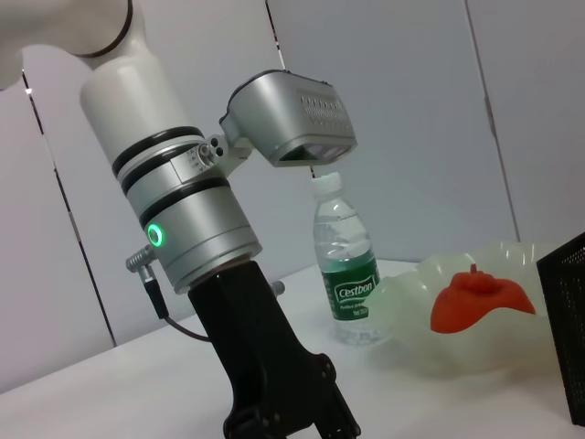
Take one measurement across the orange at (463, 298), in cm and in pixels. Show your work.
Physical size ≈ 7.5 cm
Edge pixels: (432, 306), (518, 285)
Size in pixels = √((518 - 432)² + (306 - 285)²) = 89 px
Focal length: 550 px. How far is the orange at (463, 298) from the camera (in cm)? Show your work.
Distance from the camera = focal length · physical size / size in pixels = 550 · 7.5 / 89 = 46.3 cm
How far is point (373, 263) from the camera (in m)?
0.570
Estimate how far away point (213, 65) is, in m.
0.907
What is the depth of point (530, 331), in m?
0.406
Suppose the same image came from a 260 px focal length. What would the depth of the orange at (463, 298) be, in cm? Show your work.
Distance from the camera = focal length · physical size / size in pixels = 260 · 7.5 / 89 = 21.9 cm
